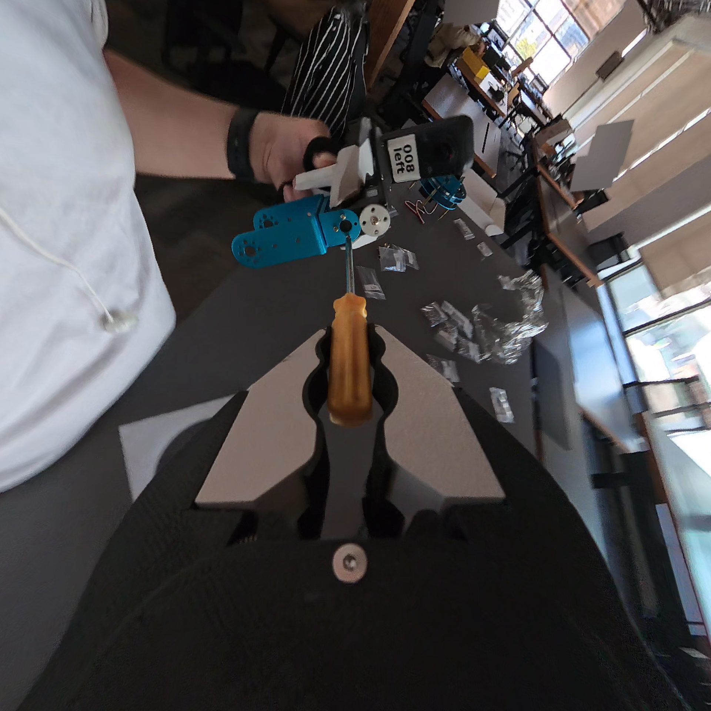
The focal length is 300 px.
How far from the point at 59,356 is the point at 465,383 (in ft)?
1.630

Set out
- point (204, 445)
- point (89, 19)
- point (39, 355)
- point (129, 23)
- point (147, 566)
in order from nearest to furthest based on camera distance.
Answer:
point (147, 566) < point (204, 445) < point (39, 355) < point (89, 19) < point (129, 23)

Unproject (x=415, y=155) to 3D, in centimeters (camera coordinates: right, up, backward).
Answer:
(5.8, 19.5, -29.1)

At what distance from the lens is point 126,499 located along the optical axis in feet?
0.739

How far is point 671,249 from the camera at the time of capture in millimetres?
3875

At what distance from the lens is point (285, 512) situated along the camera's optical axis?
0.068m

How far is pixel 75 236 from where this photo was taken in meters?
0.170

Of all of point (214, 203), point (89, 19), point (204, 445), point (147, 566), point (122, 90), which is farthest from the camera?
point (214, 203)

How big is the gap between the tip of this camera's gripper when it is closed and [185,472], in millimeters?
100

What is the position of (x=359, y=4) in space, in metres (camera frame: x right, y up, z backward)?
(0.018, 1.592, -1.353)

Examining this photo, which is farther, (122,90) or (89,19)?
(122,90)

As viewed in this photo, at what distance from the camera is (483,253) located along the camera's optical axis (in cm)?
77.5

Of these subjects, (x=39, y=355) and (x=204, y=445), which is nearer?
(x=204, y=445)

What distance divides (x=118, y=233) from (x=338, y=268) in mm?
293

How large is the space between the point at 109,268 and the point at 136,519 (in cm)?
20.7

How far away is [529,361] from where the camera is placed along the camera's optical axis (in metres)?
0.676

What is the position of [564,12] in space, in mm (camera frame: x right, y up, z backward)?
(3459, 5681, -4944)

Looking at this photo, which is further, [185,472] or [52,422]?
[52,422]

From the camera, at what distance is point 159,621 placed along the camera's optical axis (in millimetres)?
44

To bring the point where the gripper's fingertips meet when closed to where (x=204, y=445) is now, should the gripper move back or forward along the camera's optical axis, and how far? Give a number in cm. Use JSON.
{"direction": "back", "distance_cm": 7.7}

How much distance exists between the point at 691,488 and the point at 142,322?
1759 mm

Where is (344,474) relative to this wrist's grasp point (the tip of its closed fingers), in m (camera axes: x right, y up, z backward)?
(-0.010, -0.144, -0.175)

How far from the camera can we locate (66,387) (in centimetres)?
18.7

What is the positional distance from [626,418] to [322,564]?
2.595 meters

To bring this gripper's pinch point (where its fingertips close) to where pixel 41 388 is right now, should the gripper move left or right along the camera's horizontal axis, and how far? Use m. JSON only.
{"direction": "left", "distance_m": 0.177}

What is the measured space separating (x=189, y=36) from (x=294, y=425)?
2.094 m

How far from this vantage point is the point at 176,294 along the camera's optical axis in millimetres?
1354
